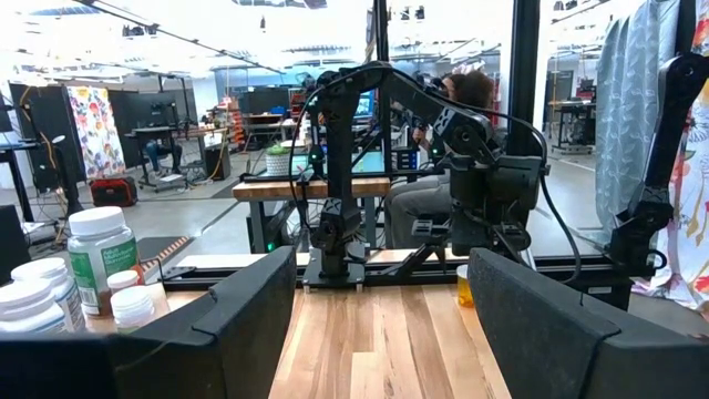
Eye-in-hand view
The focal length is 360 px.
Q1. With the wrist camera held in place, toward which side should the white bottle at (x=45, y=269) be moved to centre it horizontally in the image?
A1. right

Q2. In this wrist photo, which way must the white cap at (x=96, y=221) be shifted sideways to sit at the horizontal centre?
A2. right

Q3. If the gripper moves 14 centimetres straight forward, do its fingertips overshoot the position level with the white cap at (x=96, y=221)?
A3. nope

